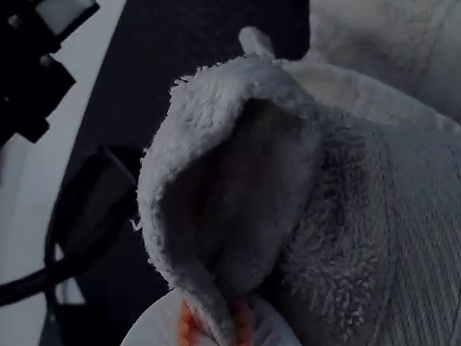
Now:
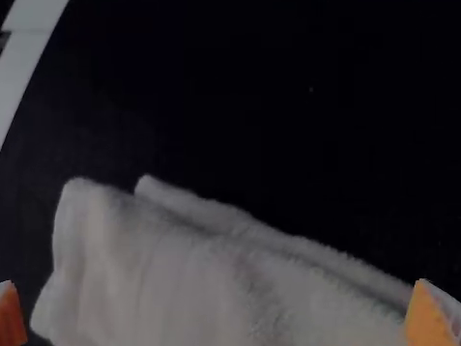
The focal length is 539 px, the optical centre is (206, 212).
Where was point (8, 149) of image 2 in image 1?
out of view
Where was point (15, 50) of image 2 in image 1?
out of view
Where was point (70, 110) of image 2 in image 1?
out of view
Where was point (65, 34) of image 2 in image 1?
out of view
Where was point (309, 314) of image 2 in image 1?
out of view
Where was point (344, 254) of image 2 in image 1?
out of view
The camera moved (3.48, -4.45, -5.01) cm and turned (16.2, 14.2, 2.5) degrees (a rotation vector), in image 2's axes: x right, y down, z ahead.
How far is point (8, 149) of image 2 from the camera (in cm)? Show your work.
Same point in image 1: out of view, so can't triangulate
Depth ≈ 49.3 cm
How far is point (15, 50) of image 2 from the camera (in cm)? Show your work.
Same point in image 1: out of view, so can't triangulate
Depth ≈ 58.6 cm
